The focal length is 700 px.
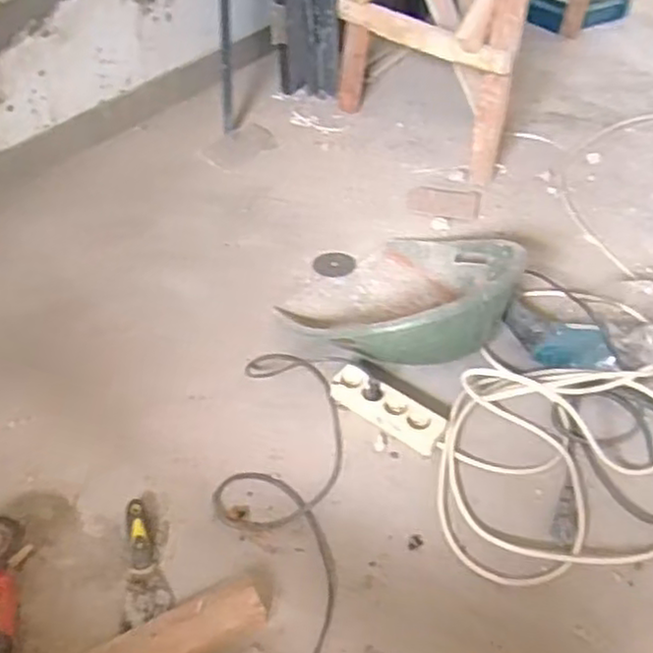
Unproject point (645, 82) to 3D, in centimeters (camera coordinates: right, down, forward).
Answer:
(100.9, -77.3, 220.2)

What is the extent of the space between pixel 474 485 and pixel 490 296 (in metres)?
0.30

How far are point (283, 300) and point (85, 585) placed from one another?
62.4 centimetres

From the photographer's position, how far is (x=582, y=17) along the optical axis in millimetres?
2548

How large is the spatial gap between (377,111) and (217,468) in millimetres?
1319

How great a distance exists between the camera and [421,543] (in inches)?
38.89

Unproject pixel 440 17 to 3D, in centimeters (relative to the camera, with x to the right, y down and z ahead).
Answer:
(31.6, -85.9, 193.6)

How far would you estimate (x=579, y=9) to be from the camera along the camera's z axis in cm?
251.8

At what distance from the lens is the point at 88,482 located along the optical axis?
40.54 inches

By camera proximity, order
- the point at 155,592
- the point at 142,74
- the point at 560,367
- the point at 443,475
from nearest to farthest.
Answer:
the point at 155,592 < the point at 443,475 < the point at 560,367 < the point at 142,74

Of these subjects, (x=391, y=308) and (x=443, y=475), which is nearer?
(x=443, y=475)

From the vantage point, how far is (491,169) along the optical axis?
1711 mm

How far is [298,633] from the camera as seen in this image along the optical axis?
34.69 inches

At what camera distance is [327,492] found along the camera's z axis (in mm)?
1052

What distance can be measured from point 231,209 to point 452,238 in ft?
1.66

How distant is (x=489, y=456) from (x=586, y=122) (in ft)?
4.30

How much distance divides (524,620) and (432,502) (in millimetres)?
202

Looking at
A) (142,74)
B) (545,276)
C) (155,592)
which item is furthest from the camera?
(142,74)

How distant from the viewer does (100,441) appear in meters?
1.07

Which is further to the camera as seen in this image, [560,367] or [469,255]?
[469,255]

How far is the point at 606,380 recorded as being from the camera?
120.9 centimetres

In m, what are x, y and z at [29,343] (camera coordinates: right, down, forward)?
(-0.516, 0.030, 1.209)
